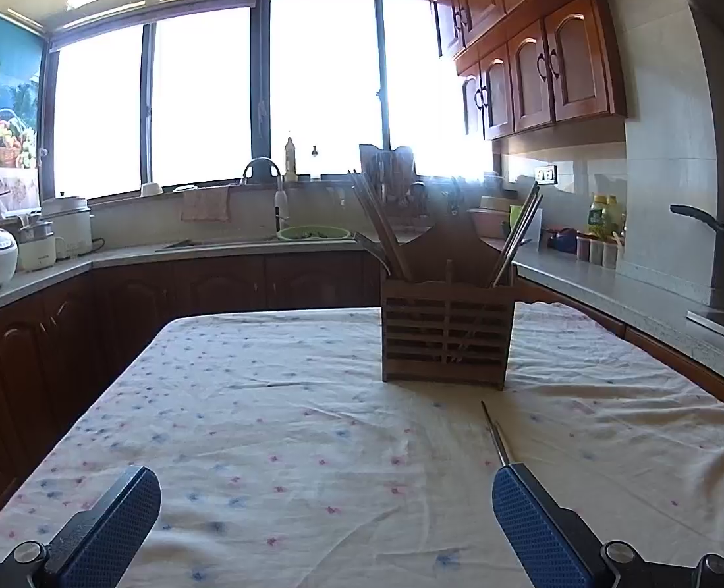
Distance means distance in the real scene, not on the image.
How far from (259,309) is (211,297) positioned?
7.44 inches

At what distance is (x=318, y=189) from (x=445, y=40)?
40.96 inches

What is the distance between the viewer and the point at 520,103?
4.573 ft

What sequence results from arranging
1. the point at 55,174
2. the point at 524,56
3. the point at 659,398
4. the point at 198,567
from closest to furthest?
the point at 198,567 < the point at 659,398 < the point at 524,56 < the point at 55,174

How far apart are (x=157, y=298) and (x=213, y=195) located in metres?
0.678

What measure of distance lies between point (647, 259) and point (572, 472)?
0.892 m

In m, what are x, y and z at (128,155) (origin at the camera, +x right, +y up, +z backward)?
(-1.272, 0.827, -1.928)

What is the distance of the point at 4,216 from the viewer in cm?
134.6

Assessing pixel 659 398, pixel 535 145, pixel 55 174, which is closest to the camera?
pixel 659 398

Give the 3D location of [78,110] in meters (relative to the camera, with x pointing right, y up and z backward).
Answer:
(-1.611, 1.167, -1.805)

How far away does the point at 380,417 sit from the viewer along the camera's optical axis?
36.5 cm

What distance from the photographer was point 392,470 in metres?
0.288

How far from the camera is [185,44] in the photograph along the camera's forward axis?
6.082 ft

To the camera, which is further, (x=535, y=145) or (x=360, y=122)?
(x=360, y=122)

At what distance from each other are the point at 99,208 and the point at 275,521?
7.127ft

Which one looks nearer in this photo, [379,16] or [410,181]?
[410,181]

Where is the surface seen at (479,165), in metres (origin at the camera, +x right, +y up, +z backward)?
(0.662, 0.732, -2.151)

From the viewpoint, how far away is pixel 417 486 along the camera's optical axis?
269mm

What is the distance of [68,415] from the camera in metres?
1.084

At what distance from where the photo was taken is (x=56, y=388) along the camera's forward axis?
1.037 meters

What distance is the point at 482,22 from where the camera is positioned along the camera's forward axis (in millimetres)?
1347

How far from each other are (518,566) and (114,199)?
7.603 ft

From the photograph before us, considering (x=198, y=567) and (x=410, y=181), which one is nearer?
(x=198, y=567)
